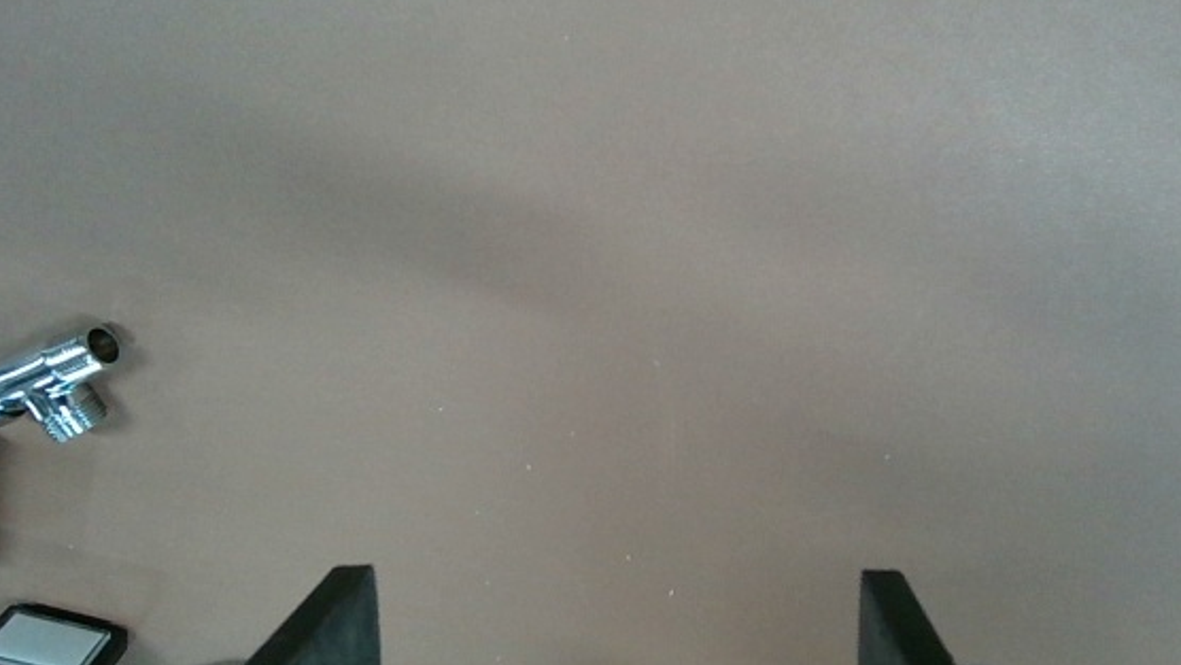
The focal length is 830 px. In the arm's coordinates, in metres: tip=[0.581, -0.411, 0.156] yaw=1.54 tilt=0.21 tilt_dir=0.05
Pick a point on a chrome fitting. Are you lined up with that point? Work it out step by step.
Chrome fitting: pixel (58, 377)
Where the gripper would land: (634, 342)
Gap right in the image ≈ -0.214 m
Gap up in the image ≈ -0.003 m
Image right, in the arm's axes = (cos(yaw), sin(yaw)) = (cos(1.54), sin(1.54)) = (0.031, 1.000)
Image up, in the arm's axes = (-sin(yaw), cos(yaw)) = (-1.000, 0.031)
Move = gap right * image right + gap up * image up = -0.214 * (0.031, 1.000) + (-0.003) * (-1.000, 0.031) = (-0.004, -0.214) m
New position = tip + move = (0.581, -0.411) + (-0.004, -0.214) = (0.577, -0.625) m
Distance to move = sqrt((-0.004)^2 + (-0.214)^2) = 0.214 m
Lined up (within 0.02 m)? 0.214 >= 0.02, so no
